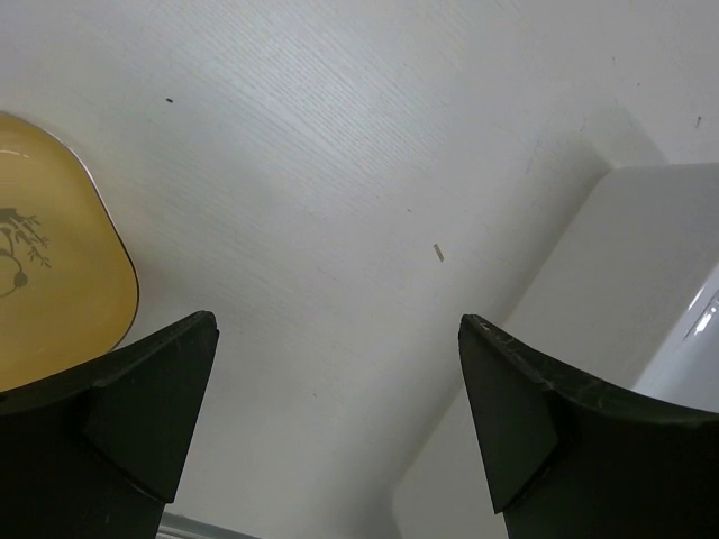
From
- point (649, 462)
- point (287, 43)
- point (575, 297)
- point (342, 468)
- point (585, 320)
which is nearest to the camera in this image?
point (649, 462)

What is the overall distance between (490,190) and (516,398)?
28.2cm

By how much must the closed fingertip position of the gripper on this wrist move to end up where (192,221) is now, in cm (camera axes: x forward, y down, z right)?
(13.5, -5.0, -9.7)

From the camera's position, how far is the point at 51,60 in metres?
0.237

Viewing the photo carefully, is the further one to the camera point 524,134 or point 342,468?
point 342,468

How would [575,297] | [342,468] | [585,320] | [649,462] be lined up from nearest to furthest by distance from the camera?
[649,462] < [585,320] < [575,297] < [342,468]

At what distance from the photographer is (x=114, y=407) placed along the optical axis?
0.290 ft

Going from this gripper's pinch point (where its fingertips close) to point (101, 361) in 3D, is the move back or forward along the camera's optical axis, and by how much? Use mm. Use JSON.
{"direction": "back", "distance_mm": 50}

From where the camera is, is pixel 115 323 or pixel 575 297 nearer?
pixel 115 323

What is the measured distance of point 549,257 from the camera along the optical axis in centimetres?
37.8

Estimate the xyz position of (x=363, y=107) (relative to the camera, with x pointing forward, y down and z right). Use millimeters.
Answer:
(300, -114, 8)

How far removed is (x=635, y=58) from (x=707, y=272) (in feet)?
0.713

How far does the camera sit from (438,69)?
31.1cm

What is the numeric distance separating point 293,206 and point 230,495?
9.26 inches

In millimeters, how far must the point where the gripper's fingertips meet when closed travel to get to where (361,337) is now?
203

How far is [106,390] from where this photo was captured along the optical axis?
0.085m

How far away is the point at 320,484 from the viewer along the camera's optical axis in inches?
14.78

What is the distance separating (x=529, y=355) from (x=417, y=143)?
24.5 cm

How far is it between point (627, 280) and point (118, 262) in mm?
322

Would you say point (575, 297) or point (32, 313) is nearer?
point (32, 313)

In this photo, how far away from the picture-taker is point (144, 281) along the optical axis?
28.4 cm

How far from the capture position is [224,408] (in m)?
0.327

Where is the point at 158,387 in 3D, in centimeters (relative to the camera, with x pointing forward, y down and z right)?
(10.8, 2.8, -4.8)

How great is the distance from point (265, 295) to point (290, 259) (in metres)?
0.031

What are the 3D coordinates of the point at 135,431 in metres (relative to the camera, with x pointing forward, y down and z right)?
(0.097, 0.035, -0.048)

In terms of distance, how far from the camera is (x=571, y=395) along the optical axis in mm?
78

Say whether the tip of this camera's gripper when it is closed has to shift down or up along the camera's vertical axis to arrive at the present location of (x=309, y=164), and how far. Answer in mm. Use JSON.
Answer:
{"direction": "up", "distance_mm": 91}
